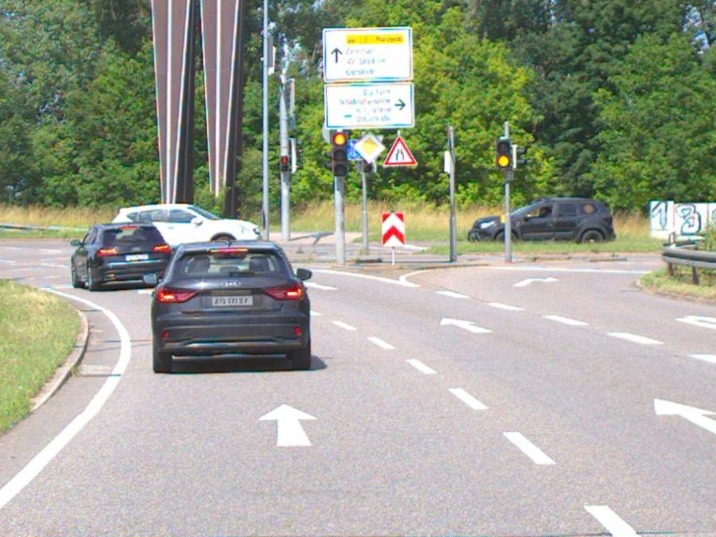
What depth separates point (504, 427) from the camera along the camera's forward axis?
23810 millimetres

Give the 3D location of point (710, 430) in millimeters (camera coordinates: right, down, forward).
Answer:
(2652, 1210, 23474)

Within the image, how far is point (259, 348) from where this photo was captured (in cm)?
3255

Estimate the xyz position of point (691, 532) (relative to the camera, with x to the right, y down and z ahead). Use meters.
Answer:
(1.70, 1.34, 15.87)

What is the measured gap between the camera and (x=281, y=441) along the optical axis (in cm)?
2279

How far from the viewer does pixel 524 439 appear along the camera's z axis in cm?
2278

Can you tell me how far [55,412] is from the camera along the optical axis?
25.9 meters

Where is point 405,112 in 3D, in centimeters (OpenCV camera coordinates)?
(117, -386, 7739)

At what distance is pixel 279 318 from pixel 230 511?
15.3 meters

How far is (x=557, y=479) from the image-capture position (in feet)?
62.7

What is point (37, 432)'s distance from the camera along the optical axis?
23910mm

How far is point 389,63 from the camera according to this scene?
77.4m

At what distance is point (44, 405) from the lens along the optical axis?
26.1m
